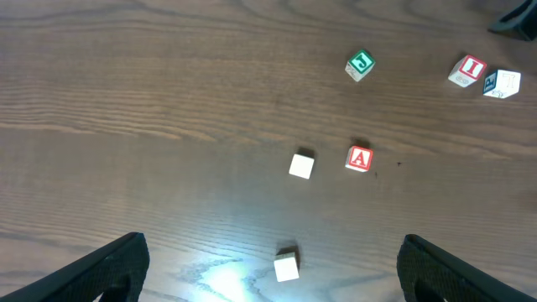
<question>How much is the width of the block at (468, 70)?
Options: 2 centimeters | 4 centimeters | 13 centimeters | 7 centimeters</question>
<answer>4 centimeters</answer>
<question>What's the straight distance from the block at (468, 70) over to the pale cube at (361, 64)?
Options: 15 centimeters | 27 centimeters</question>
<answer>15 centimeters</answer>
<question>What's the z-distance of the pale cube at (361, 64) from the camera?
Options: 41 centimeters | 99 centimeters | 64 centimeters | 26 centimeters</question>
<answer>41 centimeters</answer>
<question>How far is the block at (468, 70) from me, looking through this camera?
Options: 71 centimeters | 12 centimeters | 22 centimeters | 39 centimeters</question>
<answer>39 centimeters</answer>
